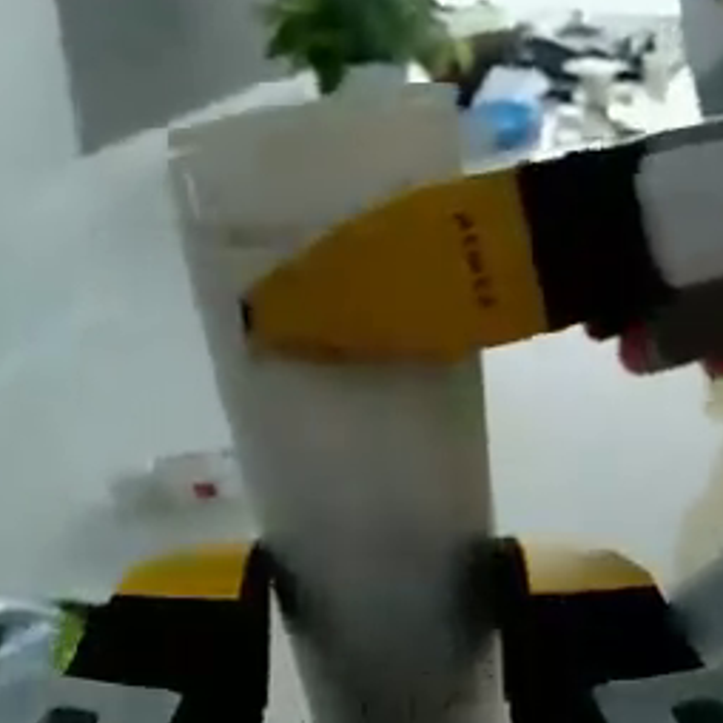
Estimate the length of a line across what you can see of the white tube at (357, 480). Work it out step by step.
True size ≈ 4.1 cm
Endpoints: (249, 491), (487, 469)
Apparent size = sqrt((487 - 249)^2 + (491 - 469)^2) = 239 px
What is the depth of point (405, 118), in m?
0.082
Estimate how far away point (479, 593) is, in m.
0.098
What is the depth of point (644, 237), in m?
0.086
